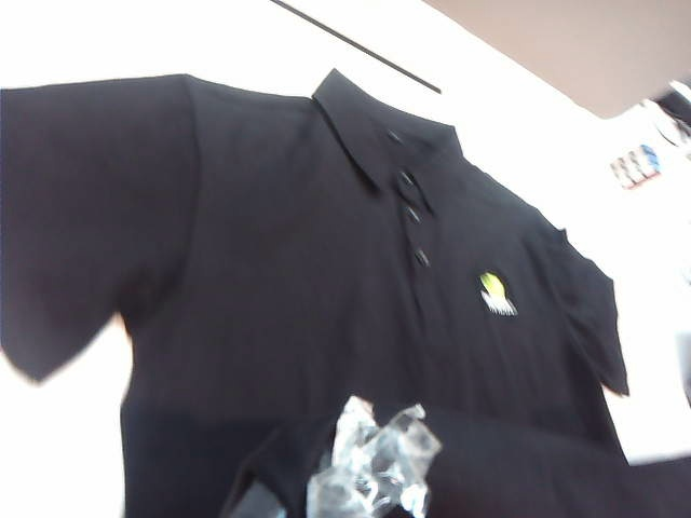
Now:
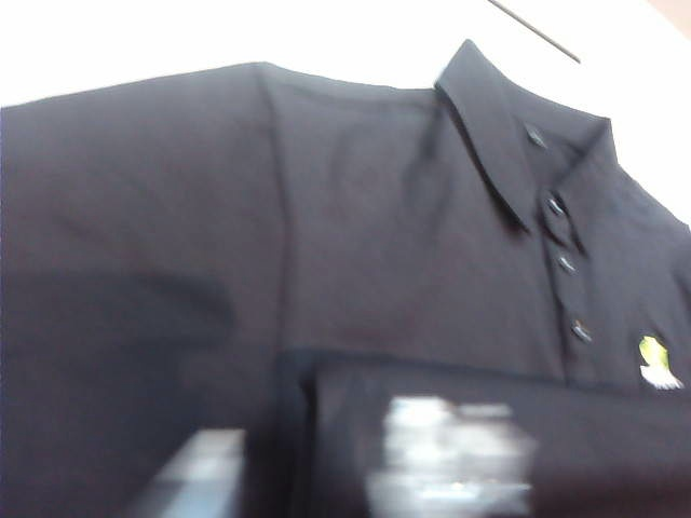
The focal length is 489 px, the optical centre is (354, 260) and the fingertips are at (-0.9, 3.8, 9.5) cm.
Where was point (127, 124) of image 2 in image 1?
[93, 107]
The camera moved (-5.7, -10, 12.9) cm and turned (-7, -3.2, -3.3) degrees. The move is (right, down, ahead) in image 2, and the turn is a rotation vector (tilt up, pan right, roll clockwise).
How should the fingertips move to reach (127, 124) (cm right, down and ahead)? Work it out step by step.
Match in image 1: (93, 107)
Lens distortion: small
With the camera's turn undone = (93, 107) rotated by (7, 3.2, 3.3) degrees = (127, 29)
Shift in y = 29 - 124 = -95 px
Pixels from centre = 29 - 260 = -231 px
Depth = (focal length * move down - pixels from centre * move ahead) / shift = (489 * (-10) - (-231) * 12.9) / (-95) = (-4890 - (-2979.9)) / (-95) = -1910.1 / (-95) = 20.1 cm
Right of the camera: about -9.2 cm
Down from the camera: about -5.5 cm
From the fingertips = (right, down, depth) - fingertips = (-9.2, -5.5, 20.1) - (-0.9, 3.8, 9.5) = (-8.3, -9.3, 10.6) cm
Is that point where the fingertips would close? no
